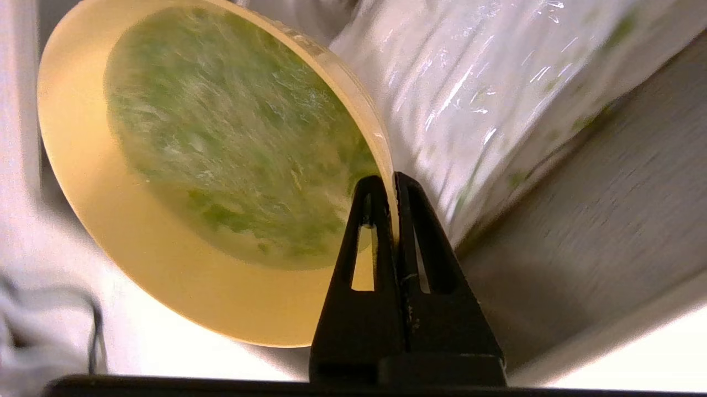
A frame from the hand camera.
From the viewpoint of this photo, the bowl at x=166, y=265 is 18.3cm away.
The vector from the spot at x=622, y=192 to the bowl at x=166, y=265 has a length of 31.4cm.
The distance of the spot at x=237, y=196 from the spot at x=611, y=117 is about 33.0cm.
